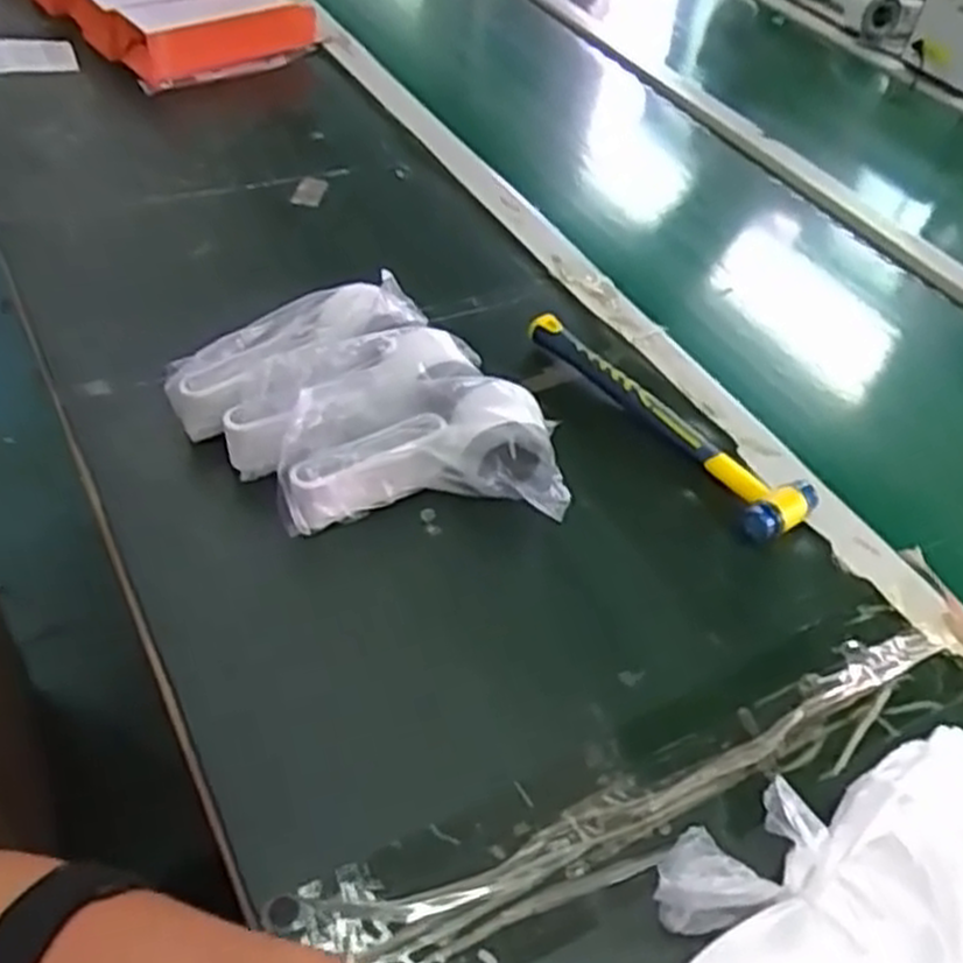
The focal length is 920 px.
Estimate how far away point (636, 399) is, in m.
0.634
